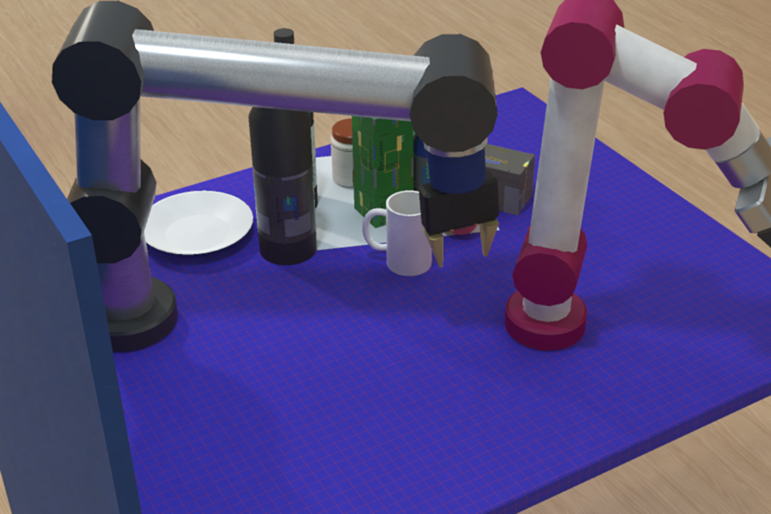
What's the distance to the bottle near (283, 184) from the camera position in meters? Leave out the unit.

1.76

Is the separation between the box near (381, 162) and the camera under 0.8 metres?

No

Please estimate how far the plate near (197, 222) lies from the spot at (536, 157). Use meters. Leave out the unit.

0.59

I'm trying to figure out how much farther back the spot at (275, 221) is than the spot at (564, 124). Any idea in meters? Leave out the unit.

0.31

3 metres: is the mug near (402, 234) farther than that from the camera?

No

